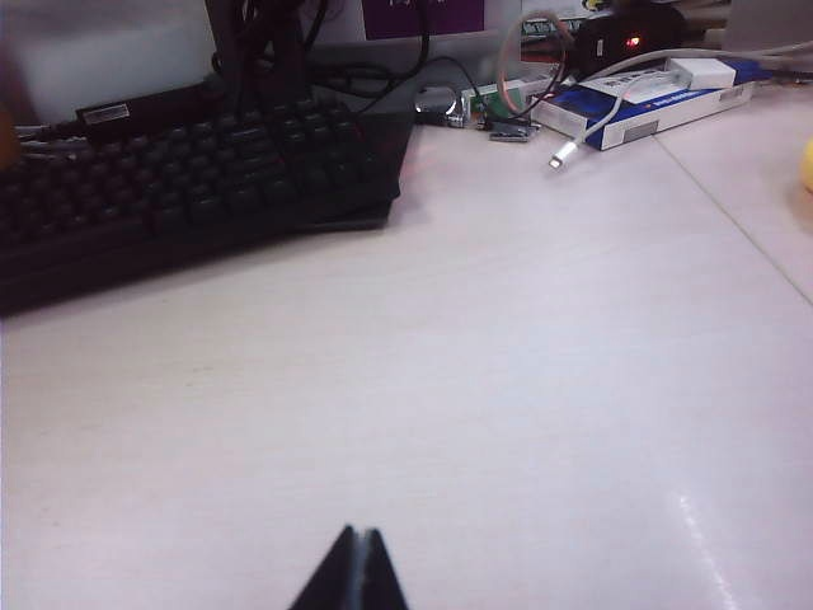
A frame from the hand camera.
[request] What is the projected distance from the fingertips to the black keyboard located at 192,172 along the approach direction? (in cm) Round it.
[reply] Approx. 34 cm
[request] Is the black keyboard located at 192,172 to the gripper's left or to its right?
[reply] Left
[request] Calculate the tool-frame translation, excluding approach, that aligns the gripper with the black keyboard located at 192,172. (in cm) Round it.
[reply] Left by 15 cm and down by 4 cm
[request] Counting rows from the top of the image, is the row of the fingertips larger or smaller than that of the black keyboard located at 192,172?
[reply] Larger
